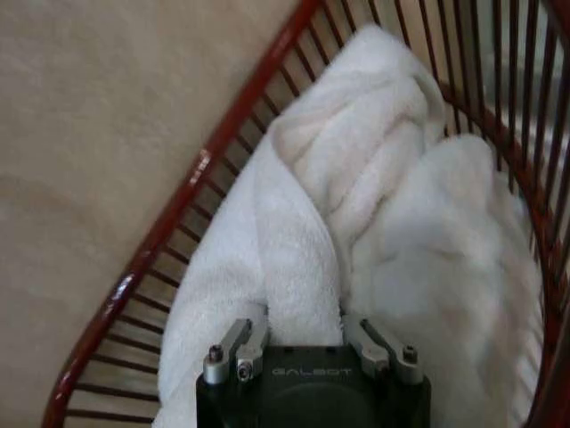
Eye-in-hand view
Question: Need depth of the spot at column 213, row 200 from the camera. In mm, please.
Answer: around 235mm

